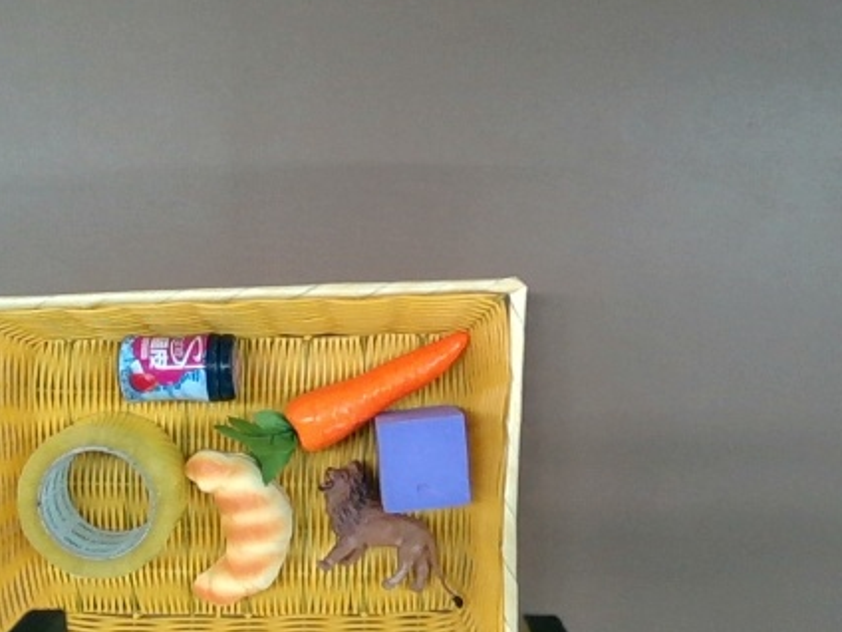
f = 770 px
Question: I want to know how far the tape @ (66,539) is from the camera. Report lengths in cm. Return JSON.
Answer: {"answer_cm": 54.5}

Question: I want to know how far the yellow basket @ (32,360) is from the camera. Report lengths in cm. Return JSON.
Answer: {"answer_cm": 56.9}

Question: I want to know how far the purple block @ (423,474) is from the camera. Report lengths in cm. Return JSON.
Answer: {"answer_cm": 51.9}

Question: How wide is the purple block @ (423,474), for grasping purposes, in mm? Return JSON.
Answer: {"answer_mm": 59}

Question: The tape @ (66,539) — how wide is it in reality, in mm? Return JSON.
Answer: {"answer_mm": 118}

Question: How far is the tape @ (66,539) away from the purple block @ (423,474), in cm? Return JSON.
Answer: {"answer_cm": 25.8}

